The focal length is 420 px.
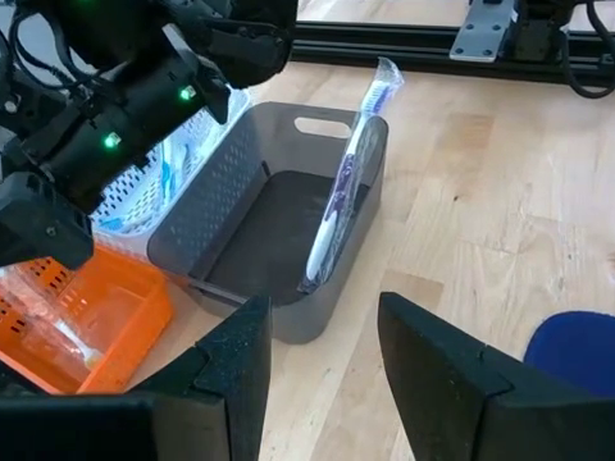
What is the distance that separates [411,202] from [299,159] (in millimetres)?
118

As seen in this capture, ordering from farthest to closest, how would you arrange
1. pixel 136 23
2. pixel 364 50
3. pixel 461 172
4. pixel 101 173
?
pixel 364 50, pixel 461 172, pixel 101 173, pixel 136 23

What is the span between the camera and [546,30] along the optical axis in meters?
0.441

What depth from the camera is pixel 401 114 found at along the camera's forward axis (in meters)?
0.469

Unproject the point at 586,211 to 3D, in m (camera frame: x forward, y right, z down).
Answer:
(0.356, 0.231, -0.015)

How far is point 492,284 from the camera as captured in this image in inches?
13.01

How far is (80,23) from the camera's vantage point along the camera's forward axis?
0.216 metres

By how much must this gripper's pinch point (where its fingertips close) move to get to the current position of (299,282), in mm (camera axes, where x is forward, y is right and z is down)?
(248, -11, 25)

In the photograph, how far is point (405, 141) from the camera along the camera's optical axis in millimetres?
442

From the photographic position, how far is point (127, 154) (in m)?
0.261

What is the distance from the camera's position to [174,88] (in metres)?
0.254

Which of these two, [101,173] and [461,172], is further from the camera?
[461,172]

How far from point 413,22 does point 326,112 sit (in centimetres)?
29.5

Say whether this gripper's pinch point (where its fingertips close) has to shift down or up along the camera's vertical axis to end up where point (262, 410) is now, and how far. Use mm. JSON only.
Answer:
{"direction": "down", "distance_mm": 19}

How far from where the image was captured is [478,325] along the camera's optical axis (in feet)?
1.024

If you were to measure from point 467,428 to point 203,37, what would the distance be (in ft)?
0.807

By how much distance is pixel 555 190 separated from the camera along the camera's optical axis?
375mm

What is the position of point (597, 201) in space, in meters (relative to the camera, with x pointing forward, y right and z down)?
(0.360, 0.243, -0.024)

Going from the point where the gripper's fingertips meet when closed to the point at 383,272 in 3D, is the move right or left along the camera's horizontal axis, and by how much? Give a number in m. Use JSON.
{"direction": "right", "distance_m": 0.060}

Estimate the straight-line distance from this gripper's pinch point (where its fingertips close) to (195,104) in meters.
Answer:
0.205

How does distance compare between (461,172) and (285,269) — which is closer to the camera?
(285,269)

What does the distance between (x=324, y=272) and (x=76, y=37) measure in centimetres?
23.1

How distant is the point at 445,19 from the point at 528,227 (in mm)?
344

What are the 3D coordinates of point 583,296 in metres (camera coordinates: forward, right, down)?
(0.313, 0.202, 0.049)

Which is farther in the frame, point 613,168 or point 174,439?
point 613,168

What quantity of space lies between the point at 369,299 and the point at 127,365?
202 mm

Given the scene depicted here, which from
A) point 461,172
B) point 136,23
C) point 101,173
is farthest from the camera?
point 461,172
